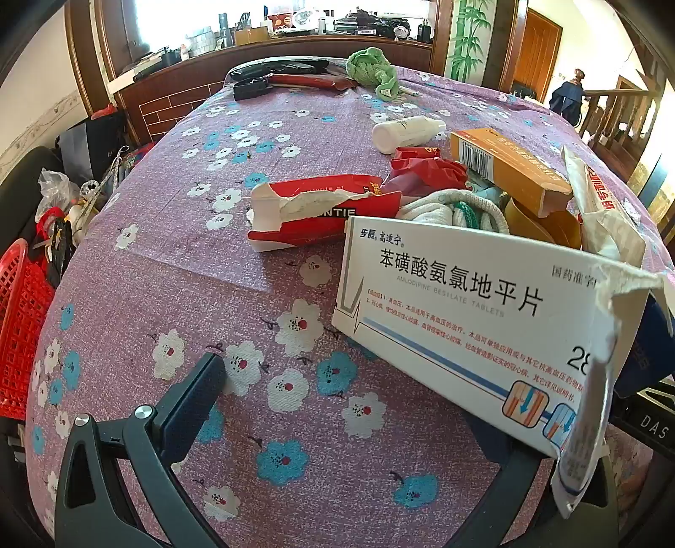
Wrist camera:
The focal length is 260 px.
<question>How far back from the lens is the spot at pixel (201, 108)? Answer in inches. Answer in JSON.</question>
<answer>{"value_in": 12.1}</answer>
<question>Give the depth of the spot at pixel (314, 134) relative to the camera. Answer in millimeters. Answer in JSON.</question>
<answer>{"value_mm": 236}</answer>
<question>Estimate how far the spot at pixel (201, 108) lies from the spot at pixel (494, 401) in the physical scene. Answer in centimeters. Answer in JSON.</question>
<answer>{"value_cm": 47.5}</answer>
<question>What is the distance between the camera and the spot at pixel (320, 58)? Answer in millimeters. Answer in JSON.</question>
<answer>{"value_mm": 388}</answer>
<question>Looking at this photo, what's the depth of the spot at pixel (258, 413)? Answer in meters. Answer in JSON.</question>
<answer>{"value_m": 0.101}</answer>
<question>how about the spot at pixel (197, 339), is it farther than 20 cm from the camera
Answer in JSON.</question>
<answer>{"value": false}</answer>
